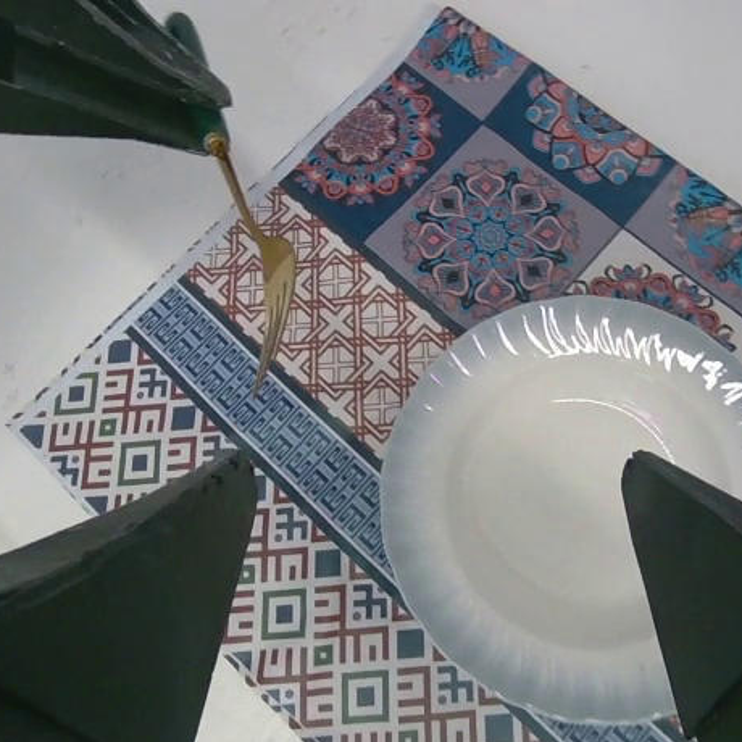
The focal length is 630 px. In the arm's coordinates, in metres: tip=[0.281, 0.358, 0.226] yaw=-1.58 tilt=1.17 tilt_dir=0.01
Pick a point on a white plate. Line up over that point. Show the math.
White plate: pixel (510, 547)
Where the gripper would land: (459, 524)
Error right in the image ≈ 0.026 m
Error up in the image ≈ -0.012 m
Image right, in the arm's axes = (cos(yaw), sin(yaw)) = (cos(-1.58), sin(-1.58)) = (-0.009, -1.000)
Image up, in the arm's axes = (-sin(yaw), cos(yaw)) = (1.000, -0.009)
Move = error right × image right + error up × image up = 0.026 × (-0.009, -1.000) + (-0.012) × (1.000, -0.009) = (-0.012, -0.026) m
Target = tip + move = (0.281, 0.358) + (-0.012, -0.026) = (0.269, 0.332) m
Length of the move = √((-0.012)² + (-0.026)²) = 0.029 m
Lined up before moving (within 0.02 m)? 0.029 ≥ 0.02, so no
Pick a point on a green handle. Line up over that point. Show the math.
Green handle: pixel (208, 120)
Where the gripper would land: (459, 524)
Error right in the image ≈ -0.089 m
Error up in the image ≈ 0.136 m
Image right, in the arm's axes = (cos(yaw), sin(yaw)) = (cos(-1.58), sin(-1.58)) = (-0.009, -1.000)
Image up, in the arm's axes = (-sin(yaw), cos(yaw)) = (1.000, -0.009)
Move = error right × image right + error up × image up = -0.089 × (-0.009, -1.000) + 0.136 × (1.000, -0.009) = (0.137, 0.088) m
Target = tip + move = (0.281, 0.358) + (0.137, 0.088) = (0.418, 0.446) m
Length of the move = √(0.137² + 0.088²) = 0.163 m
Lined up before moving (within 0.02 m)? 0.163 ≥ 0.02, so no
